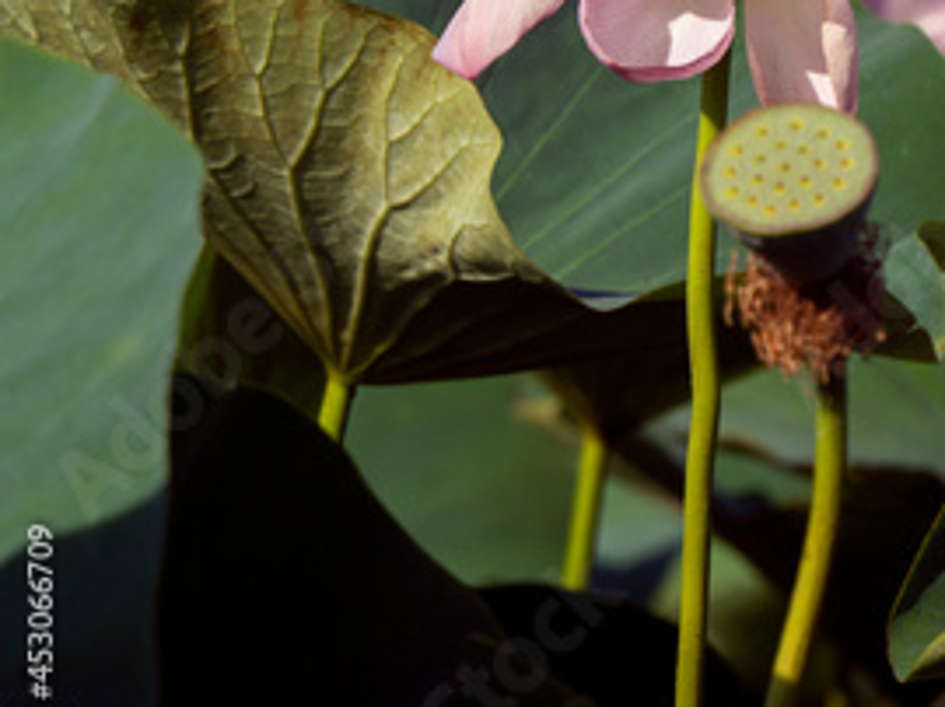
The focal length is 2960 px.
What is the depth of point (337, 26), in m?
1.210
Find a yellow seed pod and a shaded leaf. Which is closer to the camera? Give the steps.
Yellow seed pod: at (792, 183), depth ≈ 103.8 cm
Shaded leaf: at (334, 642), depth ≈ 117.7 cm
Compare the depths: 103.8 < 117.7
Closer: yellow seed pod
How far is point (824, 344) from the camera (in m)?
1.050
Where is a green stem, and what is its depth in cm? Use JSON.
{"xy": [698, 470], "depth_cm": 109.8}
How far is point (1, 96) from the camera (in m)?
1.204
